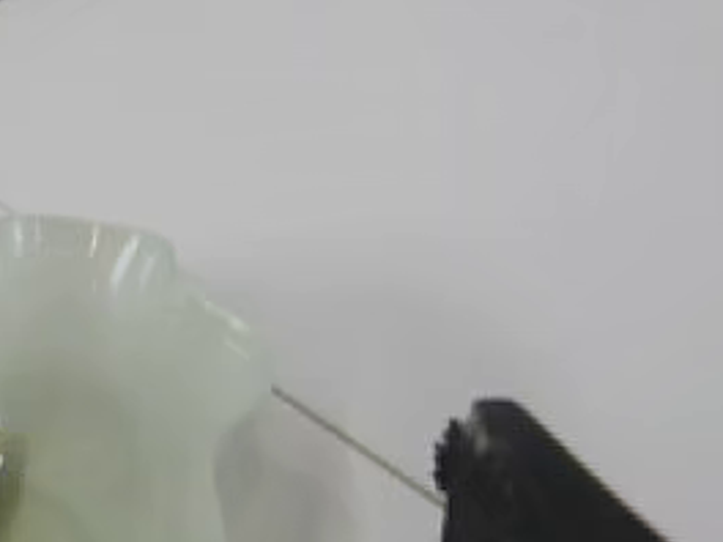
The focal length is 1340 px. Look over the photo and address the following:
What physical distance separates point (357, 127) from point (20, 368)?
166 millimetres

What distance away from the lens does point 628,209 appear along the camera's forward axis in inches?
16.93

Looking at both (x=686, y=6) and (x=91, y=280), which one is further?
(x=686, y=6)

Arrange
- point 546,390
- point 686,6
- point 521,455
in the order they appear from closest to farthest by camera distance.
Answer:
point 521,455
point 546,390
point 686,6

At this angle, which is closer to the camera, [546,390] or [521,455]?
[521,455]

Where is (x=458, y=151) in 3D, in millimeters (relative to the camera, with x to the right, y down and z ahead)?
(34, -42, 481)

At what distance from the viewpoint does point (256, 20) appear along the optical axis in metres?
0.615

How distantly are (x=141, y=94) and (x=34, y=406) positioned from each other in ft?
0.697

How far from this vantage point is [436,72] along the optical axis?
0.529 meters

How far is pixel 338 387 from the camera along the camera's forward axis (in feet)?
1.323

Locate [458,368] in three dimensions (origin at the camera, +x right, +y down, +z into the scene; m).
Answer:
(0.027, 0.028, 0.395)

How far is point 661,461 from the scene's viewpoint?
1.150 ft

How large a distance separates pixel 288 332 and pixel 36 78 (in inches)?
10.64

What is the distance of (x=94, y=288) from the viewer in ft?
1.325

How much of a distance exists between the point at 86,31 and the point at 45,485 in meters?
0.325

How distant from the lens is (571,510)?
9.9 cm

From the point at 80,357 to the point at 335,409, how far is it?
0.262 ft

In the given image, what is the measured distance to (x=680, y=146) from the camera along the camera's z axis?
447mm

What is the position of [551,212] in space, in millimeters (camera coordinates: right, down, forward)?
(60, -19, 439)

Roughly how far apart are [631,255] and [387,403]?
86 millimetres

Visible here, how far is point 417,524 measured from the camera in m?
0.355

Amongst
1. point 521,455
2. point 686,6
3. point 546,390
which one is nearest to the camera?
point 521,455
